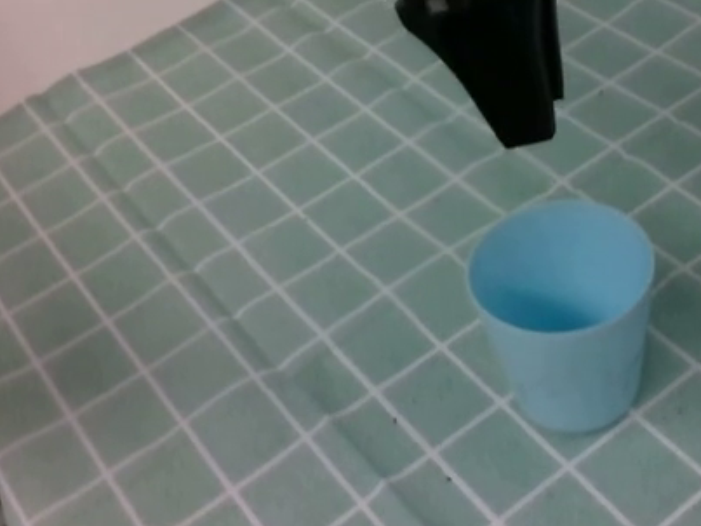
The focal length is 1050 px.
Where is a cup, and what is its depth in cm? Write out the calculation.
Position in the image: (560, 272)
Endpoints: (560, 201), (560, 431)
Span in pixels = 431 - 201 = 230 px
Actual span ≈ 10.2 cm
Depth = focal length × actual span / span in pixels = 1050 × 10.2 / 230 = 46.6 cm
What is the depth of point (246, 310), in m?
0.56
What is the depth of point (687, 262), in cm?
53.9
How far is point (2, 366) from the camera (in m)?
0.56
